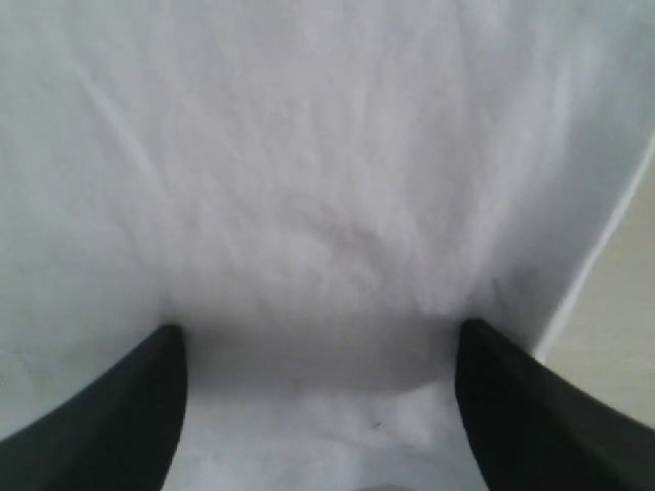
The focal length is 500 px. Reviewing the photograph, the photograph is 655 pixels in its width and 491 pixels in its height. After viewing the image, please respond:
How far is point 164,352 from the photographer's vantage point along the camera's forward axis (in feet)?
0.339

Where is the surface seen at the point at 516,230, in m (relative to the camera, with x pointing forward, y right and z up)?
(0.105, 0.040, -0.002)

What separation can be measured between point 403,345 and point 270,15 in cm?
8.3

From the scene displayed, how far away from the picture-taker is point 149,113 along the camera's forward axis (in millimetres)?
90

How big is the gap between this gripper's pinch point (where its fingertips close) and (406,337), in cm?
2.0

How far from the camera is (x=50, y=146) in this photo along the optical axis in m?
0.093

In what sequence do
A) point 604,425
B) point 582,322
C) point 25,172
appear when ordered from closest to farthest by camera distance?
point 604,425 → point 25,172 → point 582,322

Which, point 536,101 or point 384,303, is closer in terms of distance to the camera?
point 536,101

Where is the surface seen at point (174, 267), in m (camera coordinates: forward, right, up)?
(0.110, -0.033, -0.010)

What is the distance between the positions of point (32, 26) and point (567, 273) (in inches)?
4.46

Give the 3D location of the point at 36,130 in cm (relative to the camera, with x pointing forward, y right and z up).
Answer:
(9.1, -5.2, 1.7)

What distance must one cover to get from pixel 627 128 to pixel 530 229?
2.6cm

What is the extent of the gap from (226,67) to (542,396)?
76 mm

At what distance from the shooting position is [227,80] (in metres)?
0.087

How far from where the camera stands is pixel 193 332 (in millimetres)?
122

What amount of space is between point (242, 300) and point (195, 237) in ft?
0.064

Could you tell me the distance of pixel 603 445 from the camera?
6.9cm

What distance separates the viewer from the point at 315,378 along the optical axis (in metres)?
0.133

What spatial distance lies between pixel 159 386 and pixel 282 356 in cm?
3.5

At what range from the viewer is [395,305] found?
11.8cm

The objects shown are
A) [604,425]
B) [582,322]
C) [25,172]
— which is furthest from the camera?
[582,322]

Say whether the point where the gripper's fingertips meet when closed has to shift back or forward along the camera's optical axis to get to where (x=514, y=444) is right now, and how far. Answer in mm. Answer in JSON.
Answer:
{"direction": "back", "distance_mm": 24}

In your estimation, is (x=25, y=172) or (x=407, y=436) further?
(x=407, y=436)

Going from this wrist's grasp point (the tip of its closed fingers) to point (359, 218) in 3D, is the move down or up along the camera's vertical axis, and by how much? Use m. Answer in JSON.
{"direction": "up", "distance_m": 0.035}

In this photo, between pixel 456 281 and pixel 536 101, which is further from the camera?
pixel 456 281

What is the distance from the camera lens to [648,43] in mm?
81

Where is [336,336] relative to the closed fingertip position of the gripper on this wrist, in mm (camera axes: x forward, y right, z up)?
(4, 1, 6)
